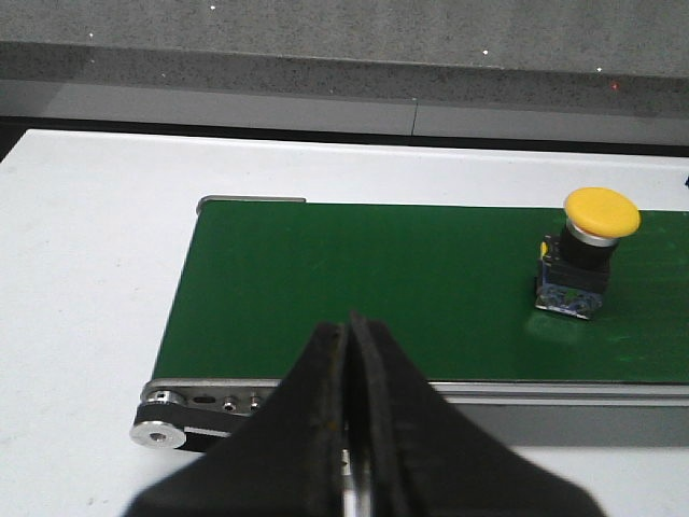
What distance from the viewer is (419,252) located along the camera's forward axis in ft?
1.189

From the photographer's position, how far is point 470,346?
306 millimetres

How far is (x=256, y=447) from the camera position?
69 mm

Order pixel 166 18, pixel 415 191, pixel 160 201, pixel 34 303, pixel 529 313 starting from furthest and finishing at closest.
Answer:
pixel 166 18
pixel 415 191
pixel 160 201
pixel 34 303
pixel 529 313

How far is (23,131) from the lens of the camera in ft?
1.856

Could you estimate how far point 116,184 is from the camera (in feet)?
1.654

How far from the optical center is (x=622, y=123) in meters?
0.565

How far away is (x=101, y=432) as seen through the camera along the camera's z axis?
1.078 ft

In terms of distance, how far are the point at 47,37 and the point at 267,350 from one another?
412mm

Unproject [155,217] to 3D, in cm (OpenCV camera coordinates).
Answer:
(-16.9, -1.6, 47.3)

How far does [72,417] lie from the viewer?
33.5 cm

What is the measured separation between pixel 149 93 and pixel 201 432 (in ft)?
1.271

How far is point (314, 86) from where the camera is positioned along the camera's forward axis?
531mm

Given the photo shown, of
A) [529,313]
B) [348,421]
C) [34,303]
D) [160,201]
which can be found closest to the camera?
[348,421]

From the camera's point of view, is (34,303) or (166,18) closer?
(34,303)

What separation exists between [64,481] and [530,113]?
51.0 cm

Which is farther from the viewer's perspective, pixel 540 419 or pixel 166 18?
pixel 166 18

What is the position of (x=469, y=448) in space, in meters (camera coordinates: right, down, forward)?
(0.016, 0.028, 0.070)

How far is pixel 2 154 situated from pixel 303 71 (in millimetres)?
317

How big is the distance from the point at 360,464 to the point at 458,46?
0.508m

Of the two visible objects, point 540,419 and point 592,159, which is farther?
point 592,159

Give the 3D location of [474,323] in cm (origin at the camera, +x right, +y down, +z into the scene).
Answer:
(7.8, 5.4, 31.9)

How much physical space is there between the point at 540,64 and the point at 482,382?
35.4 centimetres
